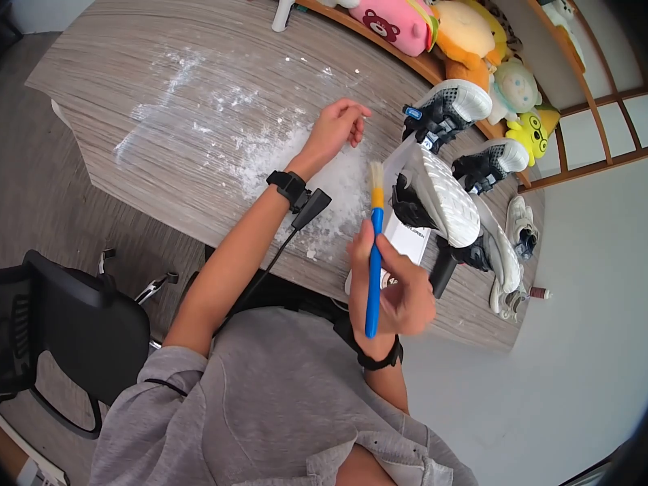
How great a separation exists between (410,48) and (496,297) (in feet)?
2.232

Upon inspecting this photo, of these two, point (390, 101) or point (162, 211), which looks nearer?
point (162, 211)

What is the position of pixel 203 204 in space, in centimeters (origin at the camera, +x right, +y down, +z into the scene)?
(-18.6, -5.9, 34.9)

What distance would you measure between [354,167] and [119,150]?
1.400 feet

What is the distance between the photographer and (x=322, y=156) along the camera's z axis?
1.106ft

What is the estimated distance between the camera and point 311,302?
0.590 m

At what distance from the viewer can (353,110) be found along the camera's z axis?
0.354 meters

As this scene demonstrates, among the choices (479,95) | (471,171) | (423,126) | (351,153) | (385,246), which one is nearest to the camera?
(385,246)

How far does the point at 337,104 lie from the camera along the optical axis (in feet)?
1.193

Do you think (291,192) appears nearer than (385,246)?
No

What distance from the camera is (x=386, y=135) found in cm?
46.0

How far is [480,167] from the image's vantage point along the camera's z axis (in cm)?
34.4

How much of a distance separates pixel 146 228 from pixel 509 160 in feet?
4.319

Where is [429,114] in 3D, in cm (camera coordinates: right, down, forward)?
(15.6, -18.4, 30.3)

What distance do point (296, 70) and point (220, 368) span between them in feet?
1.657

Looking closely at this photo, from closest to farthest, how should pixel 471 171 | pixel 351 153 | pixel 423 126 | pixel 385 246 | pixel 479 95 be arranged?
1. pixel 385 246
2. pixel 479 95
3. pixel 423 126
4. pixel 471 171
5. pixel 351 153

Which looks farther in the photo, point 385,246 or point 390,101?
point 390,101

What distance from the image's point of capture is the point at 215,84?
0.345 meters

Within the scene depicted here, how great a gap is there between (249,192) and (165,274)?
0.837 meters

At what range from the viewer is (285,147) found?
1.293ft

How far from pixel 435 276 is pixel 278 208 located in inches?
14.38

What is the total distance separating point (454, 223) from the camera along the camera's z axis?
197 mm

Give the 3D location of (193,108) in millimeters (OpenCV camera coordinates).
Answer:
(-219, -230, 336)
